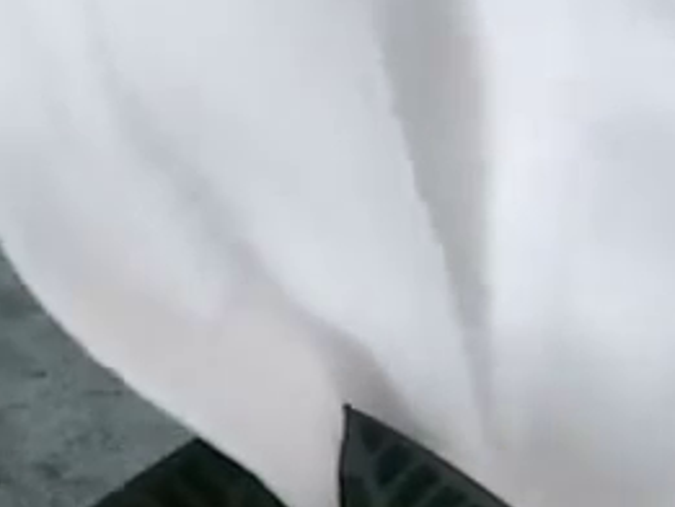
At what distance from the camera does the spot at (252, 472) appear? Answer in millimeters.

120 mm.

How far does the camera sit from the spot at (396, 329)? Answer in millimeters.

132 mm.

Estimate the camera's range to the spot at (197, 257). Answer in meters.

0.13 m.

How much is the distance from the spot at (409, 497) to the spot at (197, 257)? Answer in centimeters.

4 cm.

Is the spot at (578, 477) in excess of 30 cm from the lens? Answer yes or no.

No.

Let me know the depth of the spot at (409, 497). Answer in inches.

4 in.

